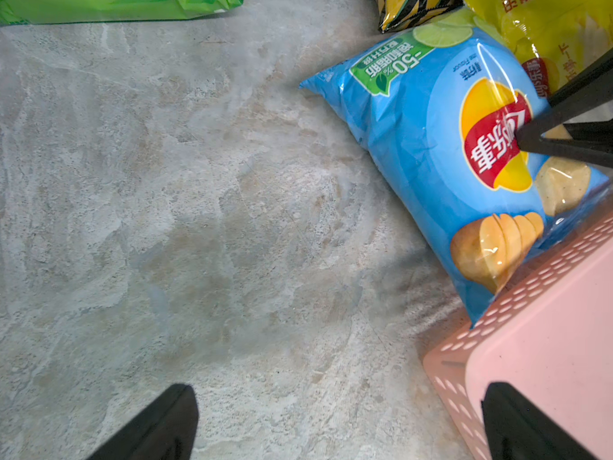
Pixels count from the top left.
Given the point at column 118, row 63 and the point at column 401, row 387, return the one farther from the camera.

the point at column 118, row 63

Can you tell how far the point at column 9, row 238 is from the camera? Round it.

9 in

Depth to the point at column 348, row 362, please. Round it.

8 in

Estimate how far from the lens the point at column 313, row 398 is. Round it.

8 in

